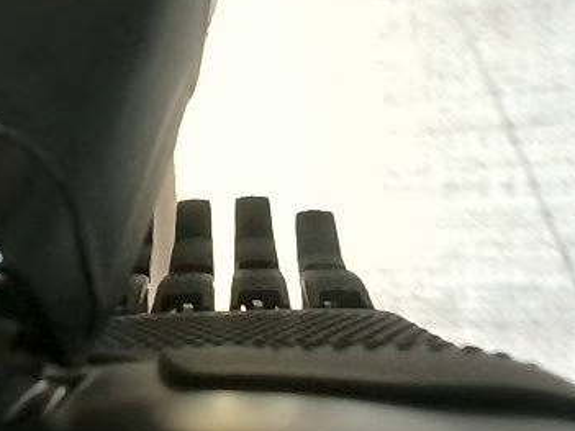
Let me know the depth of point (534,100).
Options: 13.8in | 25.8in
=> 25.8in
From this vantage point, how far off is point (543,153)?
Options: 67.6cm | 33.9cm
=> 67.6cm
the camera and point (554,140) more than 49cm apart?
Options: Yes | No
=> Yes
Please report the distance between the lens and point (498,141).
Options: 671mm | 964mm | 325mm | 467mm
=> 671mm
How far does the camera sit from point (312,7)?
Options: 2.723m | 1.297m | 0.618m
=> 0.618m
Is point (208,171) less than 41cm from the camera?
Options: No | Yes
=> No
